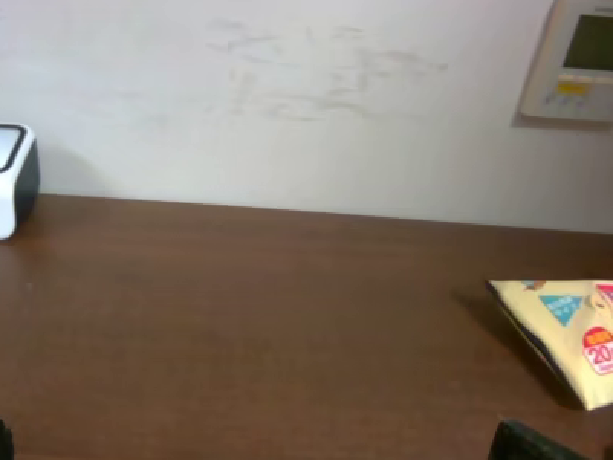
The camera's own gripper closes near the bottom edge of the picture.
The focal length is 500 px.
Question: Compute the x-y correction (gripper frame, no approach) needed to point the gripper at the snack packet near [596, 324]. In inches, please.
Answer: right 10.7 in, down 5.2 in

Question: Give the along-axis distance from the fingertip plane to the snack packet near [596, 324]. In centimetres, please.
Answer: around 26.2 cm

